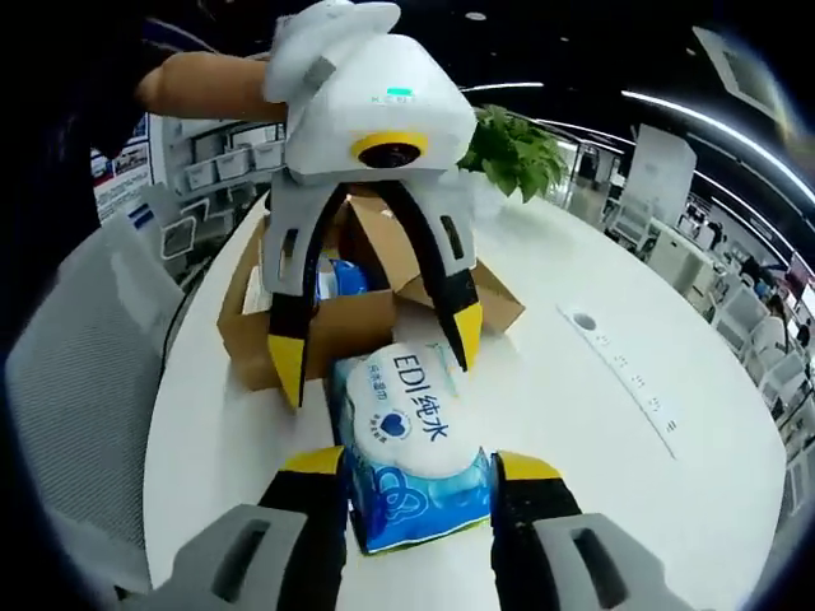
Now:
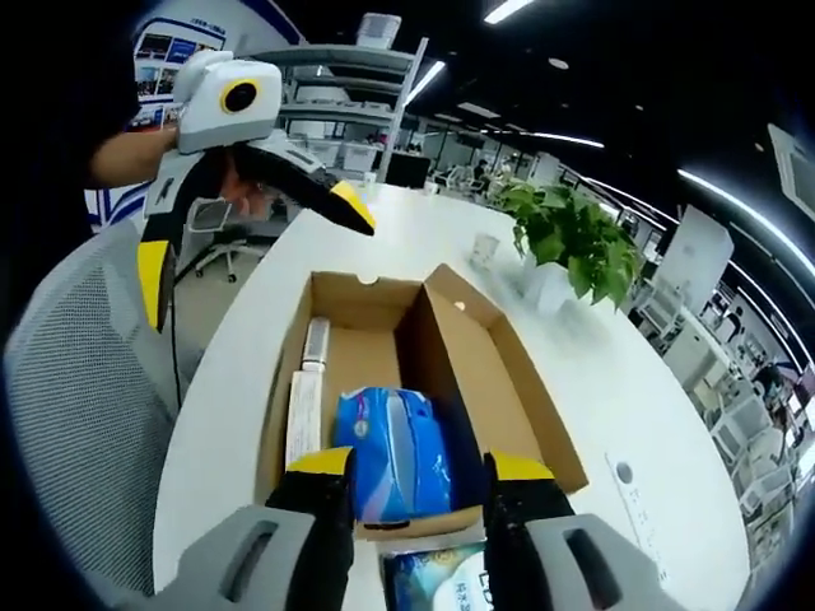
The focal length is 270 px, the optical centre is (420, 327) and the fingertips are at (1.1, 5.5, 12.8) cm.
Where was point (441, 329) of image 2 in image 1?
[365, 229]
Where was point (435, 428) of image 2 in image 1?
[359, 277]
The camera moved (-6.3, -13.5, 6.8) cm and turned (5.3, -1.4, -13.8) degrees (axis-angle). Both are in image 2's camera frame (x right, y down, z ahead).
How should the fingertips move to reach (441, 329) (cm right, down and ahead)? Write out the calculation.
Match in image 1: (365, 229)
Lens distortion: too large to triangulate
Depth ≈ 29.3 cm
Right of the camera = (x − centre x) × depth / focal length = (441 − 420) × 29.3 / 270 = 2.3 cm
Down from the camera = (y − centre y) × depth / focal length = (329 − 327) × 29.3 / 270 = 0.2 cm
Offset = (right, down, depth) − fingertips = (2.3, 0.2, 29.3) − (1.1, 5.5, 12.8) = (1.2, -5.3, 16.5) cm
Would closing now pinch that exact spot? no
